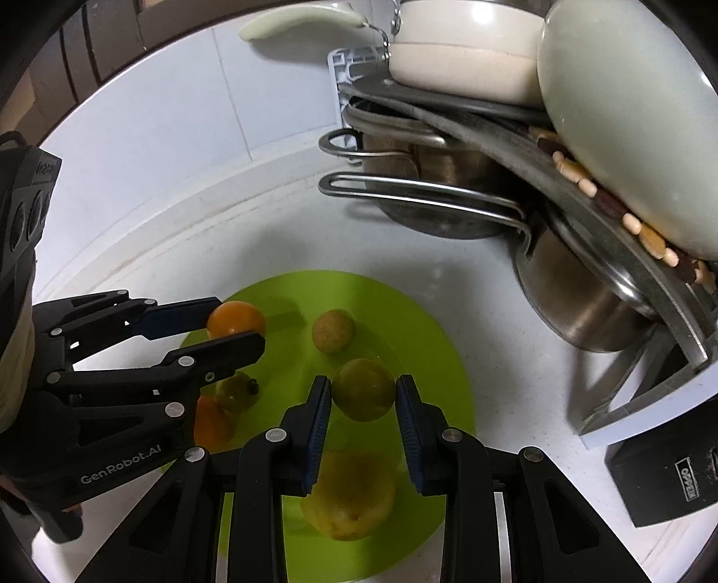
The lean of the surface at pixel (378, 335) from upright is 67°.
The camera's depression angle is 52°.
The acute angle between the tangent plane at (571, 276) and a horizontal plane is 86°.
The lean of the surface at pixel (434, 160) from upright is 1°.
